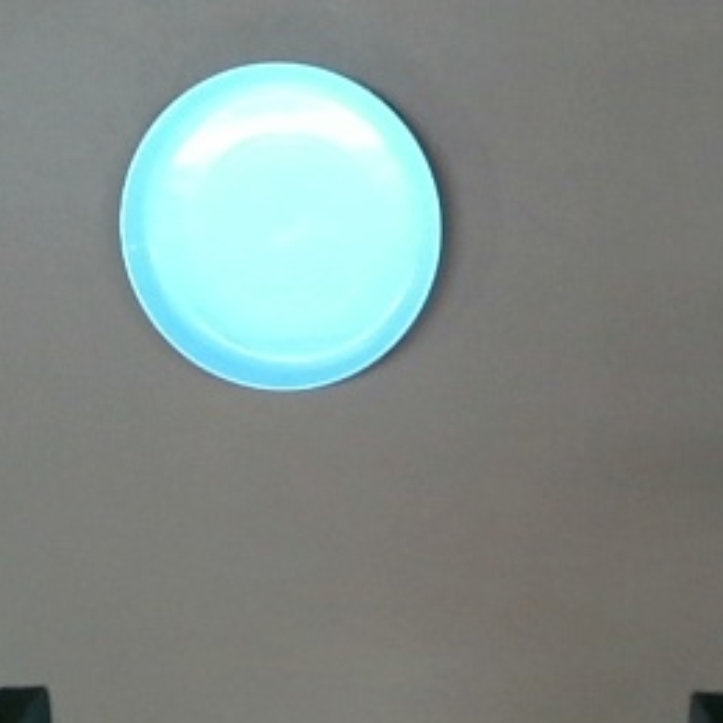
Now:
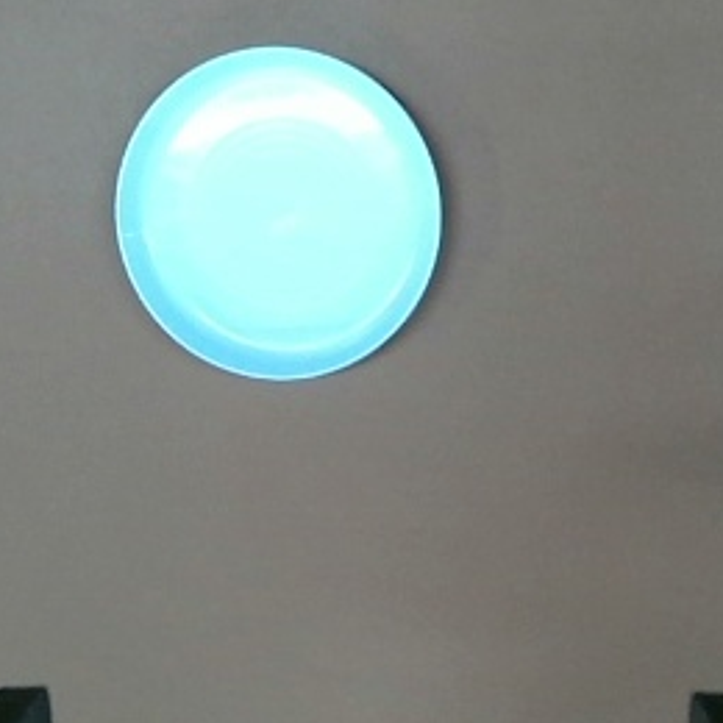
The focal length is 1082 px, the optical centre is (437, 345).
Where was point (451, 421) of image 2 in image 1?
[451, 431]
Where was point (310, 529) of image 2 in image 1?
[311, 538]
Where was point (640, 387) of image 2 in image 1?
[638, 398]
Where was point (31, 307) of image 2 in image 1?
[37, 318]
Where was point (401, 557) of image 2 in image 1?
[402, 566]
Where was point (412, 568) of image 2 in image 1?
[413, 577]
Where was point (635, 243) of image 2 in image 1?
[632, 255]
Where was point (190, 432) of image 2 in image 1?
[193, 441]
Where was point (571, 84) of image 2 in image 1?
[569, 99]
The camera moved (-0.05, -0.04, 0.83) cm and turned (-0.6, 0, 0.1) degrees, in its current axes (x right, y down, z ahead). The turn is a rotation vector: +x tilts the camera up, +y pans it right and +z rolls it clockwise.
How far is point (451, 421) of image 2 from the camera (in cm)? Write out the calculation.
Match in image 1: (451, 431)
Lens distortion: small
With the camera's turn undone = (451, 431) rotated by (0.6, 0, -0.1) degrees = (451, 420)
Disparity in y = 420 - 421 = -1 px, too small to triangulate
Depth ≈ 63.1 cm
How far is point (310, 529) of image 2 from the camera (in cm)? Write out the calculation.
Match in image 1: (311, 538)
Lens distortion: small
With the camera's turn undone = (311, 538) rotated by (0.6, 0, -0.1) degrees = (312, 527)
Disparity in x = 312 - 310 = 2 px, too small to triangulate
Depth ≈ 64.8 cm
